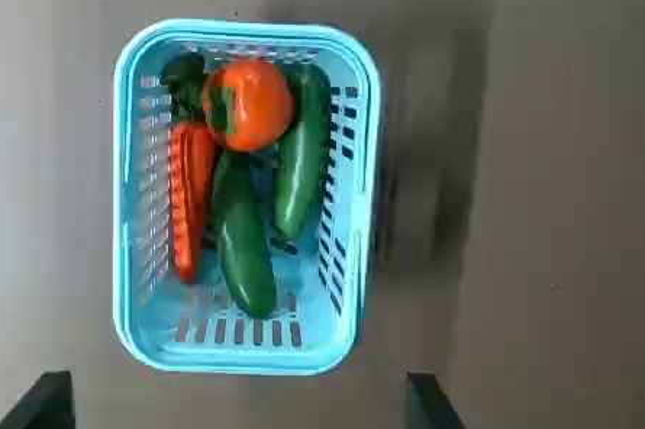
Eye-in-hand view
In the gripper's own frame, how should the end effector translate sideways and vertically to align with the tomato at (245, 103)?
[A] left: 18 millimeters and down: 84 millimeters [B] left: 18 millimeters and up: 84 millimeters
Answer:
[B] left: 18 millimeters and up: 84 millimeters
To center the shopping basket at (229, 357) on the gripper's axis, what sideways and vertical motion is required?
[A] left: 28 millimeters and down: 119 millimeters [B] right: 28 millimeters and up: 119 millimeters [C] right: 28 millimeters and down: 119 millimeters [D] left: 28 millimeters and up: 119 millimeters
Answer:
[A] left: 28 millimeters and down: 119 millimeters
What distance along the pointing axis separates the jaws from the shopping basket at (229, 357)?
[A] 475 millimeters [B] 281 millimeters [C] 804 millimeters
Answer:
[B] 281 millimeters
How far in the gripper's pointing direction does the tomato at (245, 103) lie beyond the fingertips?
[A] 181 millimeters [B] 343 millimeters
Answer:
[B] 343 millimeters
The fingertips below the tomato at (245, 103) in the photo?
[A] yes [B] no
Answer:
[A] yes
